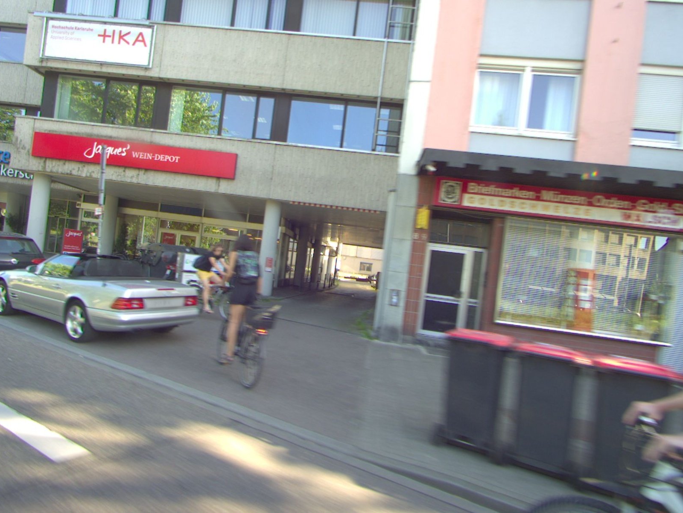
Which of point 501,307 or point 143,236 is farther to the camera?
point 143,236

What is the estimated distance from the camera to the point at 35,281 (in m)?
6.92

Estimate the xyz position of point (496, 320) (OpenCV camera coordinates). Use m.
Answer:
(3.25, 1.31, 9.01)

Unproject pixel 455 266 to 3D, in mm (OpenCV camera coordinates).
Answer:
(2653, 229, 9976)

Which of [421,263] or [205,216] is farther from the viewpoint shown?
[205,216]

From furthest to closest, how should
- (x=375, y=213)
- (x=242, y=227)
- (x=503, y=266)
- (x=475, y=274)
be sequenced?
(x=242, y=227)
(x=375, y=213)
(x=475, y=274)
(x=503, y=266)

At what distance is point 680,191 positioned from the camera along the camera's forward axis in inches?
328

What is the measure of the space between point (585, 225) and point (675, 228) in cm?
167

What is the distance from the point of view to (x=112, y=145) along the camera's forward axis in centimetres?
1546

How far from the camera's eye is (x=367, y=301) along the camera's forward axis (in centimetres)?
2078

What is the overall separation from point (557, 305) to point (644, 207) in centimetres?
252

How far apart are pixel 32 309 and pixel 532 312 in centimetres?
997

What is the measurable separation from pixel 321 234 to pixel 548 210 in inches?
784

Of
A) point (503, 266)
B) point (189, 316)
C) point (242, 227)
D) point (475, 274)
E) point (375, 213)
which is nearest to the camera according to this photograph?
point (189, 316)

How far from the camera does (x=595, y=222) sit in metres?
8.97

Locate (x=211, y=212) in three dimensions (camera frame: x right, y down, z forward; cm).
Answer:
(-676, -217, 2157)

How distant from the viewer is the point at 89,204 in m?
21.7

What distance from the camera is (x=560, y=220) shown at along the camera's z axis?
920cm

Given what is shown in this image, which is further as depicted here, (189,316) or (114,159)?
(114,159)

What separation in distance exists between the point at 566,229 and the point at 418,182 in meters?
3.43

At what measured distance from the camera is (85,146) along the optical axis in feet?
50.8

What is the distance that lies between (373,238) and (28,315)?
66.5 ft

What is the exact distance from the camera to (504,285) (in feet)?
31.8
